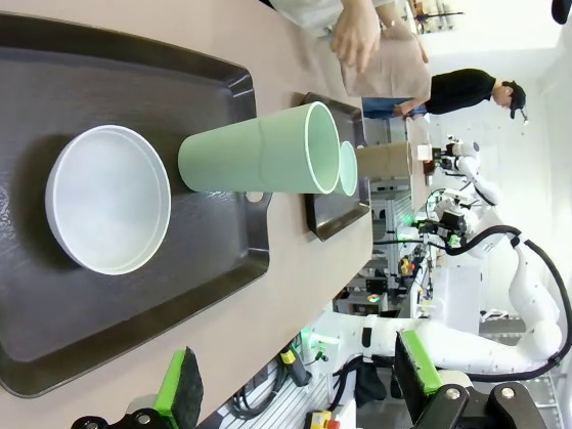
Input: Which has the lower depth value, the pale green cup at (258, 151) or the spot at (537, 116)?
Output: pale green cup at (258, 151)
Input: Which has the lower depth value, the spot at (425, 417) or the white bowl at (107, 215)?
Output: spot at (425, 417)
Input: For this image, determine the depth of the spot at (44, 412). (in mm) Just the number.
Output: 234
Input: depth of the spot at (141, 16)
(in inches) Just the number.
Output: 14.2
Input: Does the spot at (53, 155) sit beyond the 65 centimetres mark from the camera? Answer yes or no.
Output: No
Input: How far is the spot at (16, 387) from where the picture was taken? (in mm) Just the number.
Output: 204
